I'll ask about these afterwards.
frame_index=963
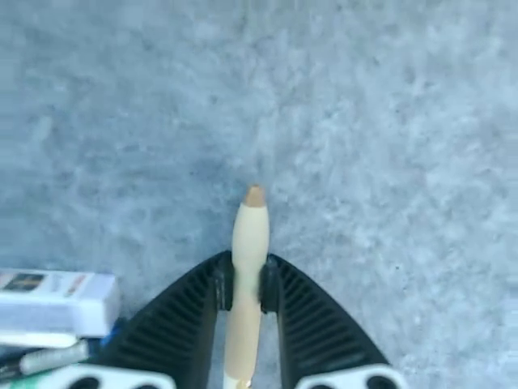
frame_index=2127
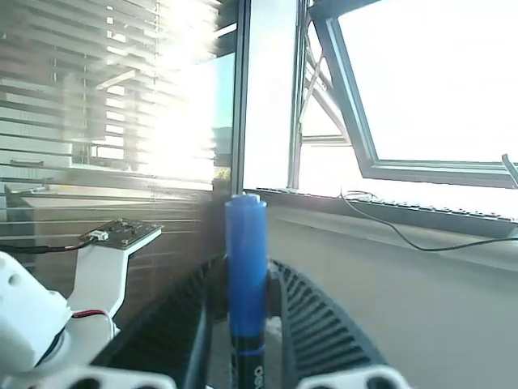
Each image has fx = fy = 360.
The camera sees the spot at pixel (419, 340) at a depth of 49cm.
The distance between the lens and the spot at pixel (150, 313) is 10cm.
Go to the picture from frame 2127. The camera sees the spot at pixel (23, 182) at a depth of 56cm.
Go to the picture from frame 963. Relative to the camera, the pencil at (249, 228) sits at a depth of 12cm.
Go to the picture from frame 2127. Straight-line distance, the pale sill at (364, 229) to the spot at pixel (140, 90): 46cm.
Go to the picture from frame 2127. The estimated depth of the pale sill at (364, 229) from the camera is 51cm.
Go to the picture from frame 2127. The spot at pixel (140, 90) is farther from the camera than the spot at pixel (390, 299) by 14cm.
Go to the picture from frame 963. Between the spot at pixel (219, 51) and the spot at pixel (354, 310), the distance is 10cm.
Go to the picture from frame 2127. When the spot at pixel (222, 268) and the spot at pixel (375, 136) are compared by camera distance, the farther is the spot at pixel (375, 136).
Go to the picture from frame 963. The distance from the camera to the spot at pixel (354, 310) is 14cm.
